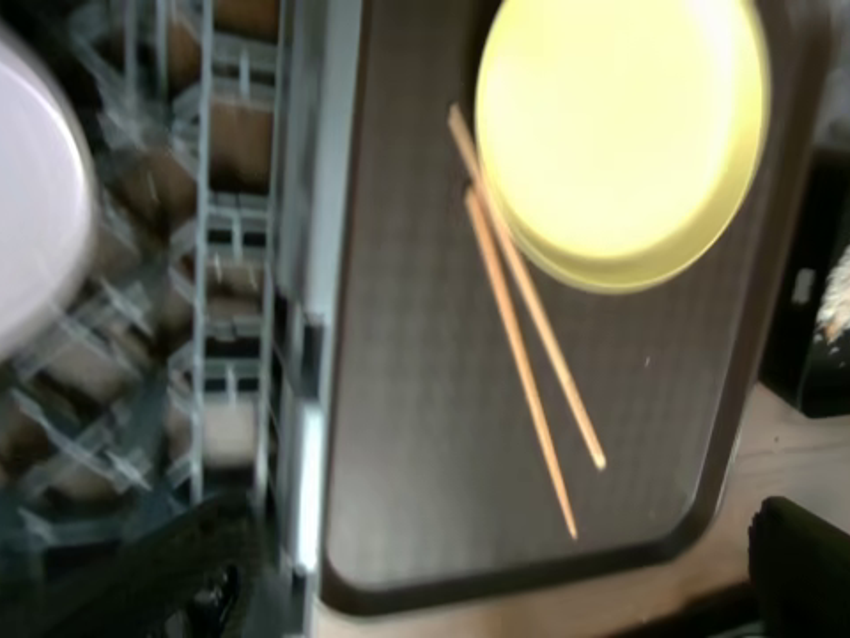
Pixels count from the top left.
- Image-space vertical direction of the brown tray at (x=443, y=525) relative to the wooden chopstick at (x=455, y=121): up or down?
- Down.
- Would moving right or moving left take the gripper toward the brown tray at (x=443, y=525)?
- Left.
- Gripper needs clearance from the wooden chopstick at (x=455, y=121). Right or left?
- Right.
